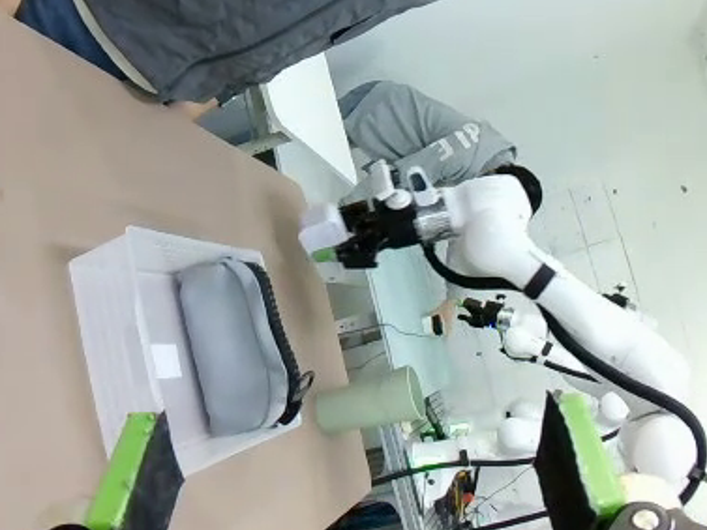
### Order pixel (377, 49) and pixel (413, 231) by distance to the camera: which is closest? Answer in JSON.
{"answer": "pixel (413, 231)"}

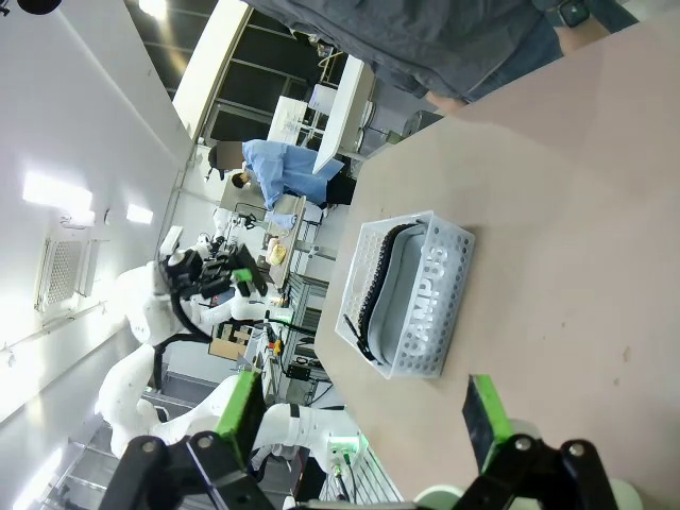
### Order pixel (548, 125) and pixel (336, 69) by distance to the camera: which is closest? Answer in JSON.
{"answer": "pixel (548, 125)"}

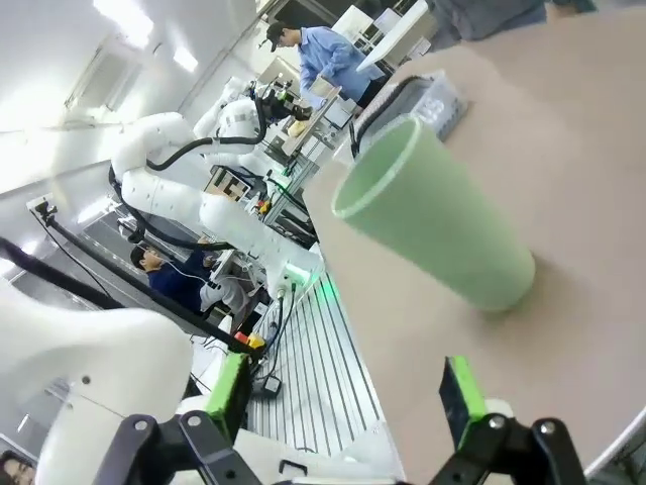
### Order pixel (261, 214) and pixel (113, 286) by distance to the camera: which is closest? Answer in JSON.
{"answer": "pixel (261, 214)"}

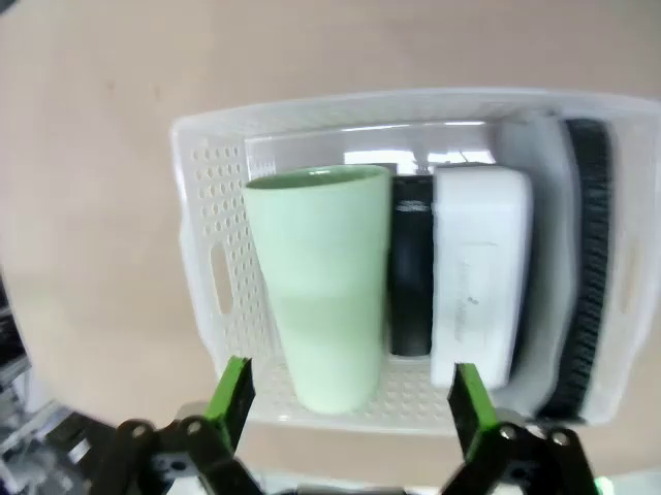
### Order pixel (414, 52) and pixel (469, 252) by distance to the camera: which is closest? Answer in JSON.
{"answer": "pixel (469, 252)"}

